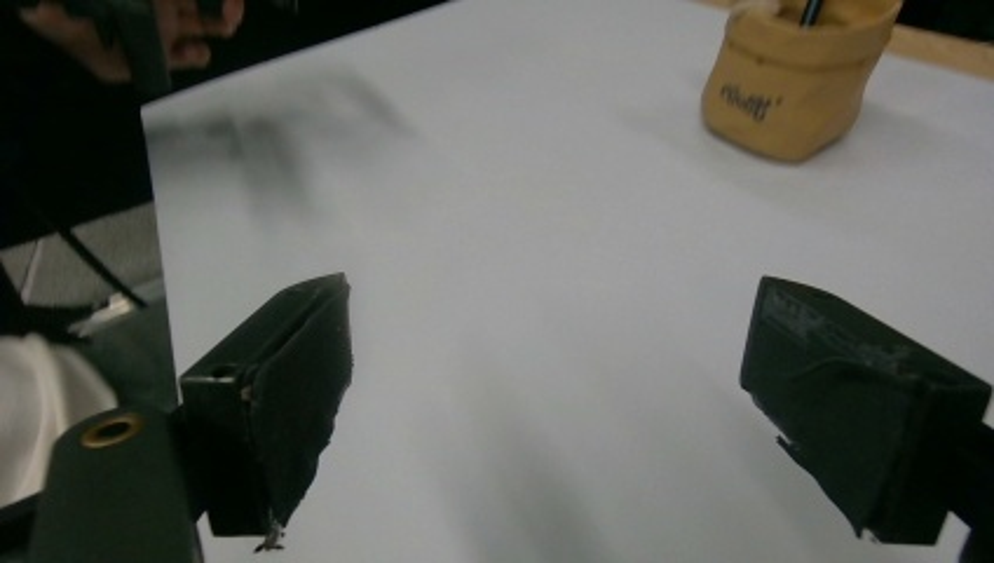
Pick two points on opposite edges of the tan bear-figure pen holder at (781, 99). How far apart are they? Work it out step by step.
Actual span ≈ 7.5 cm
Edges: (726, 42), (863, 88)
Apparent span = √((863 - 726)² + (88 - 42)²) = 145 px
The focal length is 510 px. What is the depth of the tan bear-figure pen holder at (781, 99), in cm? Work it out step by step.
Distance from the camera = focal length × actual span / apparent span = 510 × 7.5 / 145 = 26.4 cm
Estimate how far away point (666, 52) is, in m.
0.42
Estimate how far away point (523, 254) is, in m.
0.28
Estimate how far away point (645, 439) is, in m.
0.19
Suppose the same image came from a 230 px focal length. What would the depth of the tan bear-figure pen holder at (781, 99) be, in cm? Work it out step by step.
Distance from the camera = focal length × actual span / apparent span = 230 × 7.5 / 145 = 11.9 cm
